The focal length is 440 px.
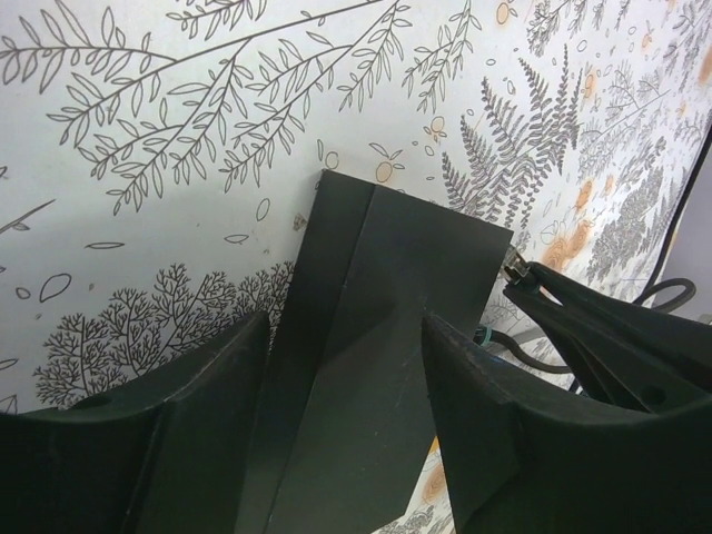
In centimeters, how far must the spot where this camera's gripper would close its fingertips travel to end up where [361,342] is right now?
1.0

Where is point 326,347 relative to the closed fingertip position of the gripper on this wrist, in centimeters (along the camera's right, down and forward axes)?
(-0.5, 0.7, -0.8)

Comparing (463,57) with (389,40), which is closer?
(389,40)

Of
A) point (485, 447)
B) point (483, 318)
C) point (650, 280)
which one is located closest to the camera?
point (485, 447)

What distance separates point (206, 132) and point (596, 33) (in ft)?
0.776

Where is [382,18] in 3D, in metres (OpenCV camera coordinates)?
(0.011, -0.083, 0.142)

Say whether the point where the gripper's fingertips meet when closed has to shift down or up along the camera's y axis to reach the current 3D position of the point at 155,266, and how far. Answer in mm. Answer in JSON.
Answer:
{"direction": "up", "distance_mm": 19}

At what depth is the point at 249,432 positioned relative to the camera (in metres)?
0.125

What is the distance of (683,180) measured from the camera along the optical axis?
49.4 cm

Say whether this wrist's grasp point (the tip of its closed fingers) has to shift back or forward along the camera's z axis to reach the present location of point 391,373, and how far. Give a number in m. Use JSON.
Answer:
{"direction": "forward", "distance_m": 0.022}

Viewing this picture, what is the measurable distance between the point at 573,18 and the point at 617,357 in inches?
6.67

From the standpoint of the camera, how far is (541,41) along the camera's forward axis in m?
0.207

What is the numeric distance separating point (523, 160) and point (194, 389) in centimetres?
21.4

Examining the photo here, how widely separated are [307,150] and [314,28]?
35mm

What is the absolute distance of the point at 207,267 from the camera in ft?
0.432

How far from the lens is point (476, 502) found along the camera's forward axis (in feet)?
0.282

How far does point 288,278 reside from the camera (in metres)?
0.154

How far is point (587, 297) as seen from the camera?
203mm

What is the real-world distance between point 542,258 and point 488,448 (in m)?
0.248

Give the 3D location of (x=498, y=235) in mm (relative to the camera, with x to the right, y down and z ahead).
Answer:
(67, -16, 192)

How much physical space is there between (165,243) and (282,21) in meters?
0.070

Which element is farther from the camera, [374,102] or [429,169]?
[429,169]

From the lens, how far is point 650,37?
0.292 meters

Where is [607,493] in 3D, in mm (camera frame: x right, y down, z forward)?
(30, 25, 49)

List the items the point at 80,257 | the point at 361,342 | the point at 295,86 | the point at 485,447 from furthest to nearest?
1. the point at 361,342
2. the point at 295,86
3. the point at 80,257
4. the point at 485,447

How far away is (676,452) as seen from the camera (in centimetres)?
3.9

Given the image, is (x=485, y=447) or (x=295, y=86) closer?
(x=485, y=447)
